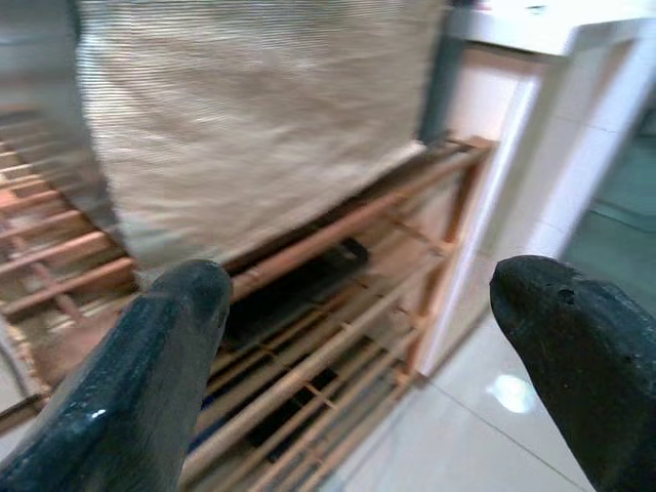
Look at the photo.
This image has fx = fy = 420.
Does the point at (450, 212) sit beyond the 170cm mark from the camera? no
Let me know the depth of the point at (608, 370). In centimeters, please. 7cm
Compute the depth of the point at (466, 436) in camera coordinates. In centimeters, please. 85cm
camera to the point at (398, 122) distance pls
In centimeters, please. 39cm
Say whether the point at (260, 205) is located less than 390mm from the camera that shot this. yes
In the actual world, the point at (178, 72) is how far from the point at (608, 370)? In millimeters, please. 218mm
